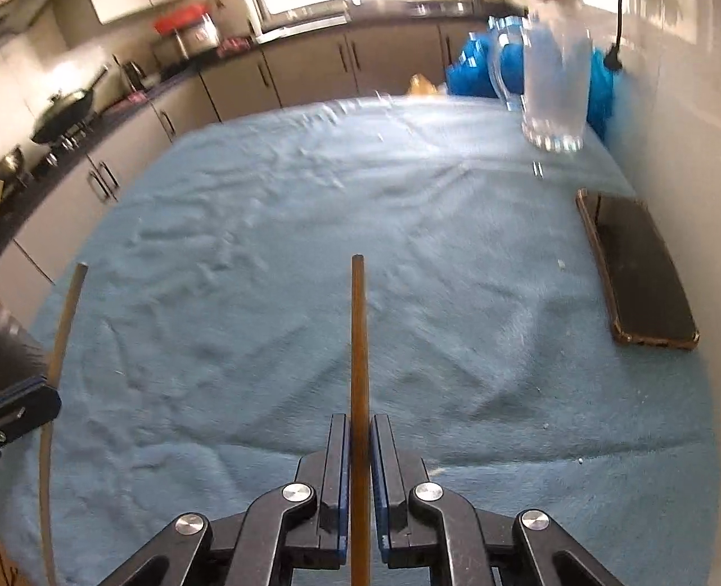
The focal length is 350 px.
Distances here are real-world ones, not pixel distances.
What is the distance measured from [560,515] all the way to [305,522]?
0.14 m

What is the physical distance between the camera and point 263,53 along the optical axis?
120.7 cm

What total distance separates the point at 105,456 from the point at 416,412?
22.5 centimetres

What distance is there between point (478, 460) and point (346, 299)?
13.6 centimetres

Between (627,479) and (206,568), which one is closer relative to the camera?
(206,568)

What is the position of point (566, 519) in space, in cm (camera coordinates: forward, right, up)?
(12.2, 10.5, -10.9)

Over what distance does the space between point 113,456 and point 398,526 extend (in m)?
0.23

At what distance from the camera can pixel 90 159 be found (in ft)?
2.80

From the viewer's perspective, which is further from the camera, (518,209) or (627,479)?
(518,209)

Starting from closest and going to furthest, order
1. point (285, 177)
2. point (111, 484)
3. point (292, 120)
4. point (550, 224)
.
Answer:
point (111, 484) → point (550, 224) → point (285, 177) → point (292, 120)

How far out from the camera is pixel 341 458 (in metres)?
0.09

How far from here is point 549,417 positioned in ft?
0.53

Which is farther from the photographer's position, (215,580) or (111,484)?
(111,484)

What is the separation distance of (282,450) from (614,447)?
190mm

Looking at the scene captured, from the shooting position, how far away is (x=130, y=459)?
179 millimetres

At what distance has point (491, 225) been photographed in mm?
263

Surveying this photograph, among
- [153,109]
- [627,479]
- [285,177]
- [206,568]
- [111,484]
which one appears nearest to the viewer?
[206,568]

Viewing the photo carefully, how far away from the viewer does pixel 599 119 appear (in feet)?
1.64

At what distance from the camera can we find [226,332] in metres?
0.24

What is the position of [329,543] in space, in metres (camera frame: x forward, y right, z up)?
(0.058, -0.006, -0.052)

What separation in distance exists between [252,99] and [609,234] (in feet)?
5.31

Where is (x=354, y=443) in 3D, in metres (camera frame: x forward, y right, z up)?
(0.103, -0.002, -0.048)

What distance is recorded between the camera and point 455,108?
42.8cm
